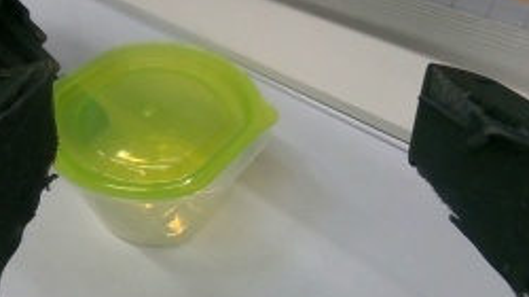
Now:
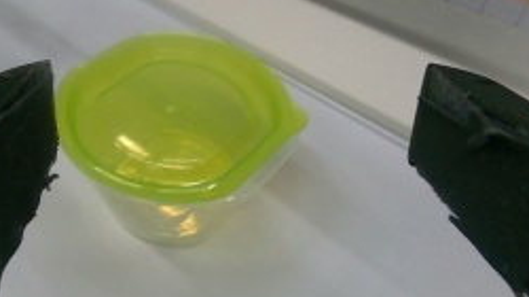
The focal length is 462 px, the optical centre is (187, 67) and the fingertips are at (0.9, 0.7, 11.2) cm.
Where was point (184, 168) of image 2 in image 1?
[162, 167]
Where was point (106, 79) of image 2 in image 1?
[87, 89]
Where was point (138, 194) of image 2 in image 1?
[121, 194]
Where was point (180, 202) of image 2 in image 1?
[160, 198]
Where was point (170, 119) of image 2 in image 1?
[147, 123]
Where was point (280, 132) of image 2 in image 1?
[252, 127]
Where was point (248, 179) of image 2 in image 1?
[222, 172]
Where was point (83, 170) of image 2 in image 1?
[67, 177]
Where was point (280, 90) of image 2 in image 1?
[252, 89]
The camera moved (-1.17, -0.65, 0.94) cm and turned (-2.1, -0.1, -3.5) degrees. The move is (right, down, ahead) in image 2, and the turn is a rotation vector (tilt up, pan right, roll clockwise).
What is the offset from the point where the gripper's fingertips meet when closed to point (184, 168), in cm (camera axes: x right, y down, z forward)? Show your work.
In image 1: (162, 167)
Lens distortion: small
Without the rotation = (162, 167) rotated by (2.1, 0.1, 3.5) degrees = (157, 148)
Shift in x = 157 − 184 = -27 px
Pixels from centre = 157 − 187 = -30 px
Depth = (focal length × move right − pixels from centre × move ahead) ÷ shift = (462 × (-1.17) − (-30) × 0.94) ÷ (-27) = (-540.54 − (-28.2)) ÷ (-27) = -512.34 ÷ (-27) = 19.0 cm
Right of the camera = (x − centre x) × depth ÷ focal length = (184 − 187) × 19.0 ÷ 462 = -0.1 cm
Down from the camera = (y − centre y) × depth ÷ focal length = (168 − 67) × 19.0 ÷ 462 = 4.2 cm
Offset = (right, down, depth) − fingertips = (-0.1, 4.2, 19.0) − (0.9, 0.7, 11.2) = (-1.0, 3.5, 7.8) cm
Between the fingers? no
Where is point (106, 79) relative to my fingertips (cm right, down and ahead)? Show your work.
In image 1: (87, 89)
Lens distortion: small
Without the rotation = (87, 89) rotated by (2.1, 0.1, 3.5) degrees = (87, 66)
Shift in x = 87 − 106 = -19 px
Pixels from centre = 87 − 187 = -100 px
Depth = (focal length × move right − pixels from centre × move ahead) ÷ shift = (462 × (-1.17) − (-100) × 0.94) ÷ (-19) = (-540.54 − (-94)) ÷ (-19) = -446.54 ÷ (-19) = 23.5 cm
Right of the camera = (x − centre x) × depth ÷ focal length = (106 − 187) × 23.5 ÷ 462 = -4.1 cm
Down from the camera = (y − centre y) × depth ÷ focal length = (79 − 67) × 23.5 ÷ 462 = 0.6 cm
Offset = (right, down, depth) − fingertips = (-4.1, 0.6, 23.5) − (0.9, 0.7, 11.2) = (-5.0, -0.1, 12.3) cm
Between the fingers? no
